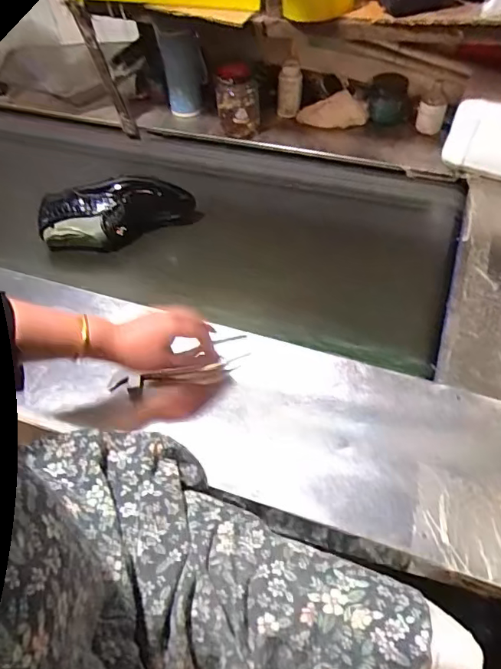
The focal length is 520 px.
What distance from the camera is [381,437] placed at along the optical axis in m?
0.632

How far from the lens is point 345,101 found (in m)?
1.074

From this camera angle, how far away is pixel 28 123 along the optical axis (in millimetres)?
1164

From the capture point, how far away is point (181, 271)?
0.888m

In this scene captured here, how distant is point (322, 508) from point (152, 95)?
943 mm

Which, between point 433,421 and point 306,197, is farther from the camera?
point 306,197

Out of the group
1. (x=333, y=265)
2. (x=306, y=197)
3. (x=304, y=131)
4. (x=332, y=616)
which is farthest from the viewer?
(x=304, y=131)

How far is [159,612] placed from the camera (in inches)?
18.96

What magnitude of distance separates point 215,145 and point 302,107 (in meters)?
0.194

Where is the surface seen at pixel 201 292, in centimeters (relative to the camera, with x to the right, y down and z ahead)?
(-8.3, -7.0, 87.6)

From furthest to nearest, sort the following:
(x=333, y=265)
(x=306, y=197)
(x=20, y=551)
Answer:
(x=306, y=197) → (x=333, y=265) → (x=20, y=551)

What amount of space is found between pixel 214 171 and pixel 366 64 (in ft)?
1.214

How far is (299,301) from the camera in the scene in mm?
837

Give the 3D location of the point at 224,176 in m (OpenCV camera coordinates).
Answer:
(-0.053, -0.316, 1.046)

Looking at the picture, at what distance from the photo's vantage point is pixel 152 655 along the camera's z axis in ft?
1.550

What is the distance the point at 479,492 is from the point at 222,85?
0.811 metres

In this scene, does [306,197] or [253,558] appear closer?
[253,558]

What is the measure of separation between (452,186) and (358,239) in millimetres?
238

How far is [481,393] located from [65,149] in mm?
930

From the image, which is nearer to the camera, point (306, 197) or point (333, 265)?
point (333, 265)

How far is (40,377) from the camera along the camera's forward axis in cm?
71.5

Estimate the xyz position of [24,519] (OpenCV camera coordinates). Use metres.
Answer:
(-0.134, 0.109, 0.310)

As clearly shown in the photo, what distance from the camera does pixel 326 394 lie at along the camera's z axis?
0.665 meters
